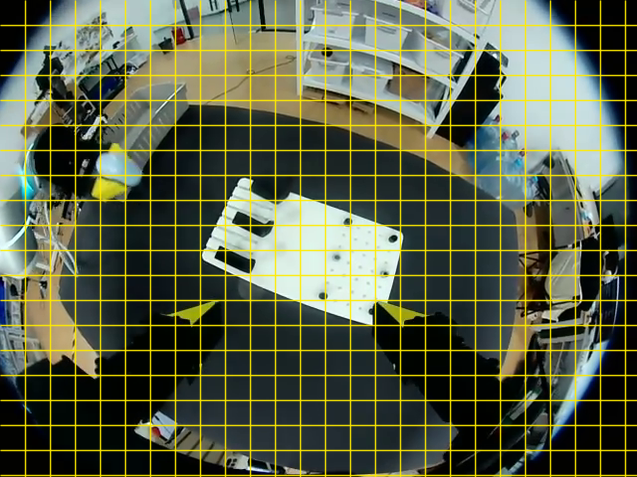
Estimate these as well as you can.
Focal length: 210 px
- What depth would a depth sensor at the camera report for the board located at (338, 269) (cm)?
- Depth: 30.7 centimetres.
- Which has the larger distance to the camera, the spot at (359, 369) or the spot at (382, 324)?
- The farther one is the spot at (359, 369).
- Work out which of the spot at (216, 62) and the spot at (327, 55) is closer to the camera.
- Closer: the spot at (327, 55)
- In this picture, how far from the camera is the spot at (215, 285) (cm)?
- 30.0 centimetres from the camera.
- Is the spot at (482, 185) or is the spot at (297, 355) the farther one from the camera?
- It's the spot at (482, 185).
